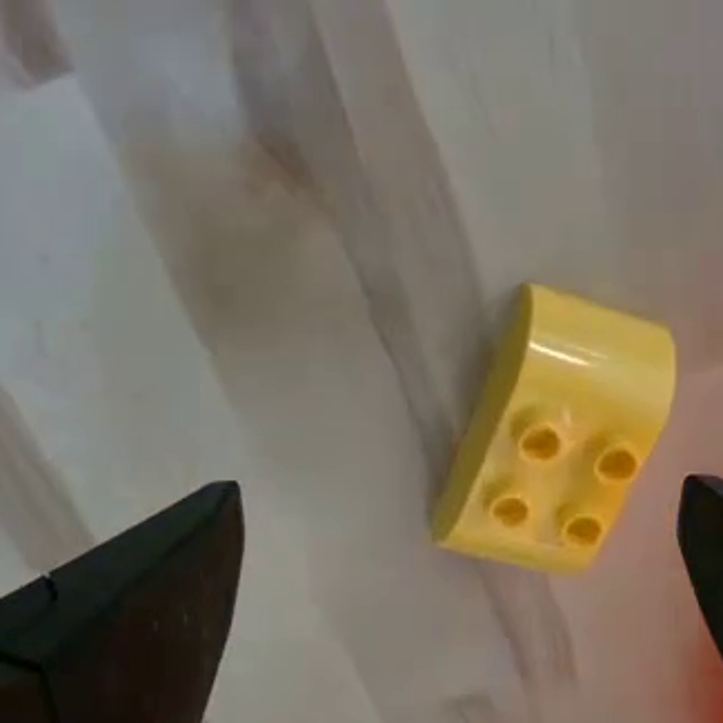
The along-axis distance from the fingertips to the yellow block at (557, 454) works out to 3 cm.
The yellow block at (557, 454) is positioned to the gripper's right.
